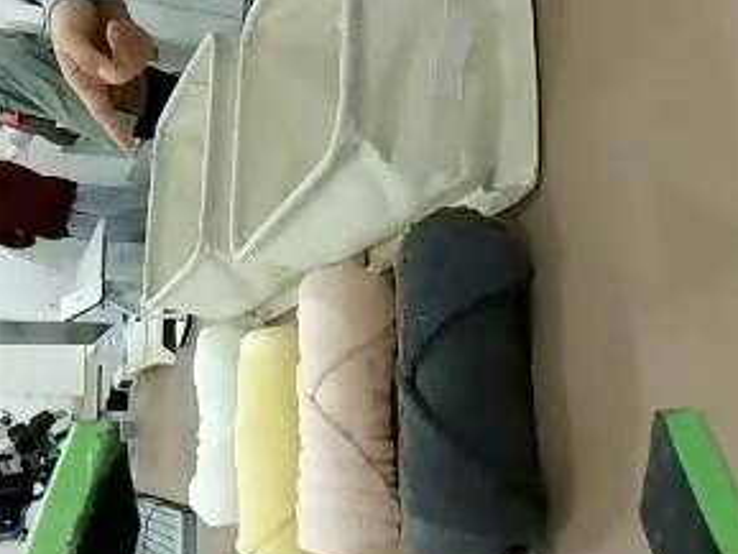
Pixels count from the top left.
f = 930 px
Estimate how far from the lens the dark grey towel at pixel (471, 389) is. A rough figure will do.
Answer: approx. 20 inches
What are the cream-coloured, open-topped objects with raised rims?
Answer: They are fabric storage bins.
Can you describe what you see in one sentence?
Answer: A row of rolled towels lies on a brown table next to cream-coloured fabric bins, with people and equipment in the background and green-and-black gripper fingers at the edges.
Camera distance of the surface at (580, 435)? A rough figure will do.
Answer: approx. 19 inches
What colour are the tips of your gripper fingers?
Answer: Green and black
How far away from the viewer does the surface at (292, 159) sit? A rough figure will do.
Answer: approx. 30 inches
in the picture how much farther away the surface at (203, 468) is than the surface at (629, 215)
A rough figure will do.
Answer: approx. 21 inches
